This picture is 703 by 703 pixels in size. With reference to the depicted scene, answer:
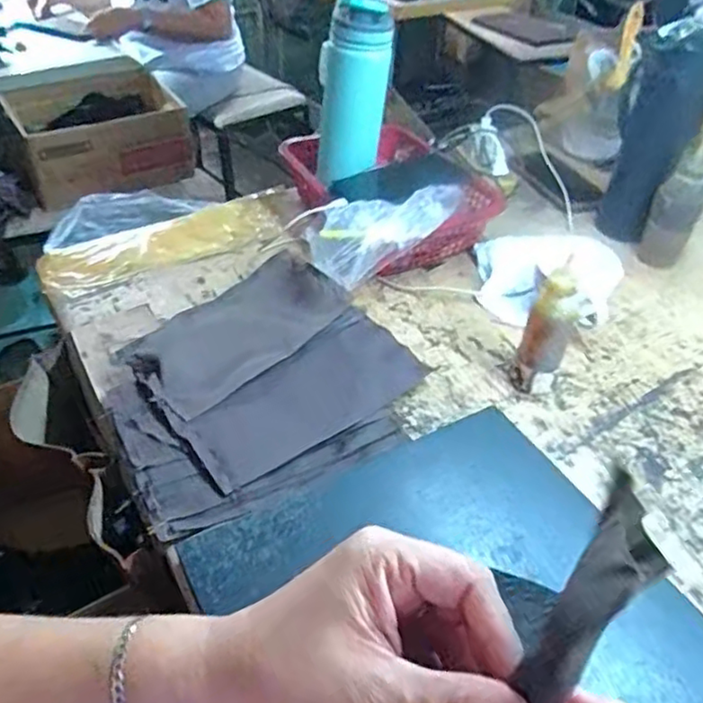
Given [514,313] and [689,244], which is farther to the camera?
[689,244]

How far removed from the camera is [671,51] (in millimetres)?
718

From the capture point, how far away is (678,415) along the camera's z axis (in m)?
0.63

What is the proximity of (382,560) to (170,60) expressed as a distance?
80.35 inches

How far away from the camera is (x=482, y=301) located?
2.443 feet

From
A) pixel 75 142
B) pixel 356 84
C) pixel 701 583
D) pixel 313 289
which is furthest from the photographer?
pixel 75 142

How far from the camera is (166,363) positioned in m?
0.61

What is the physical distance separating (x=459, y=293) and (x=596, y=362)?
6.78 inches

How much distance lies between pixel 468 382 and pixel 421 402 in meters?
0.06

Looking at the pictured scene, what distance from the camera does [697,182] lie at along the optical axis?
0.76 metres

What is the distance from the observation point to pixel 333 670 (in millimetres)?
221

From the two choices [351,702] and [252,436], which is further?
[252,436]

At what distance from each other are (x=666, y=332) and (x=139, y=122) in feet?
3.98

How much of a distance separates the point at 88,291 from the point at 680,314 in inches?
26.70

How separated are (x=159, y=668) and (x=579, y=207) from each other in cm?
86.6

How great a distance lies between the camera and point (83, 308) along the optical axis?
28.02 inches

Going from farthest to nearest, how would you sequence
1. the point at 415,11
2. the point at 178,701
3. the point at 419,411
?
the point at 415,11, the point at 419,411, the point at 178,701

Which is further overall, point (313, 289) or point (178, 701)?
point (313, 289)

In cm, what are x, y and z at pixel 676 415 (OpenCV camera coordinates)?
(31.5, 6.2, 62.9)

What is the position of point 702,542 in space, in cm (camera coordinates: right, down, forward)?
(28.1, 15.3, 52.0)

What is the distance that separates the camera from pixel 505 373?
2.160ft

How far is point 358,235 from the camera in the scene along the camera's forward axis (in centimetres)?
68.2

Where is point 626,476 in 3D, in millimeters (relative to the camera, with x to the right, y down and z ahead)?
(241, 110, 570)
